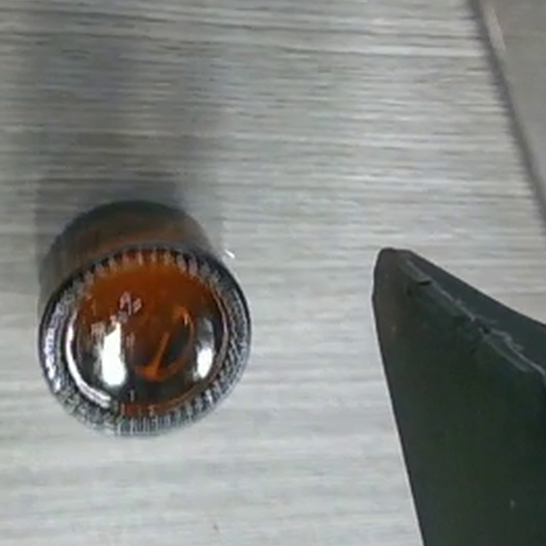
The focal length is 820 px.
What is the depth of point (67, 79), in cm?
18.8
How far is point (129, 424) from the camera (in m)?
0.18
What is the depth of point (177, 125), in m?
0.20
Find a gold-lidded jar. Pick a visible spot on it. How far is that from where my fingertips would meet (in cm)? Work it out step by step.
Where the fingertips would meet: at (168, 262), depth ~ 14.9 cm
Gold-lidded jar: at (146, 314), depth ~ 17.1 cm
Forward = object depth - fingertip depth = 17.1 - 14.9 = 2.2 cm
Right of the fingertips ~ -0.5 cm
Down from the fingertips ~ 1.4 cm
Straight-line distance = sqrt(forward**2 + right**2 + down**2) = sqrt(2.2**2 + (-0.5)**2 + 1.4**2) = 2.7 cm
